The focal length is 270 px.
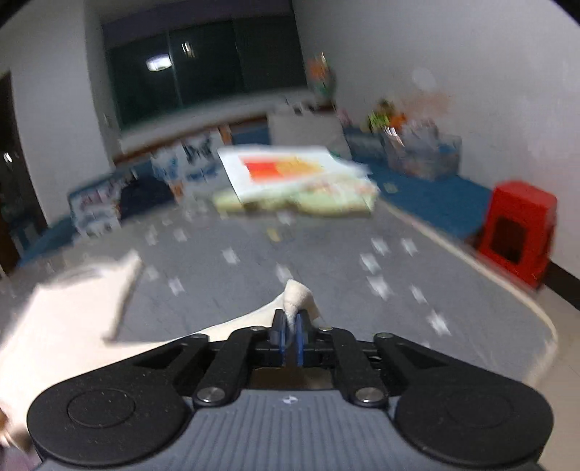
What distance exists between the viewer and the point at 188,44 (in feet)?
6.535

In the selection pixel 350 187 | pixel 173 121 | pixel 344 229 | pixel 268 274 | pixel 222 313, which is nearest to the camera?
pixel 222 313

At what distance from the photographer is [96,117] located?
148.5 centimetres

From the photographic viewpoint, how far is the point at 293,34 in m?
2.281

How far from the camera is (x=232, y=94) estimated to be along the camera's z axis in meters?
2.407

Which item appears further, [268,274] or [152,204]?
[152,204]

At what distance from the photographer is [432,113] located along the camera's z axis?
4.425ft

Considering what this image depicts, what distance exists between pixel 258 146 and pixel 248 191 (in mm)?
1604

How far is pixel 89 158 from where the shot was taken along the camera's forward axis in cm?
159.5

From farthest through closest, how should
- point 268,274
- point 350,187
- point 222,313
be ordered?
point 350,187 > point 268,274 > point 222,313

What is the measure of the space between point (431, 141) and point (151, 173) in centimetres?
178.1

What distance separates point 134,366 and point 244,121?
2356 millimetres

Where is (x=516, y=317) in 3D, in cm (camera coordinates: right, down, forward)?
(21.9, 6.5, 18.7)

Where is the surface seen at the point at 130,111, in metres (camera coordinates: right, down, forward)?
(-1.606, -1.404, 2.090)

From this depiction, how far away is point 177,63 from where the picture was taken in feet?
6.733

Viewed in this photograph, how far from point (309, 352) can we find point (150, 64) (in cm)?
300.7

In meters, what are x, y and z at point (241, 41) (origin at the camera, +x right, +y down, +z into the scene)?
(-0.516, -2.197, 2.167)

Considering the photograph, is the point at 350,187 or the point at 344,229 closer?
the point at 344,229

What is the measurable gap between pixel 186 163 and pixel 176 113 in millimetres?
1056

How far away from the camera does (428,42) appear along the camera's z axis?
3.570 ft

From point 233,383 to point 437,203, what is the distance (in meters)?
1.263

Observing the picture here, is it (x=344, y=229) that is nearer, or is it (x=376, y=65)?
(x=344, y=229)

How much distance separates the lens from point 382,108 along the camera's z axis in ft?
5.437
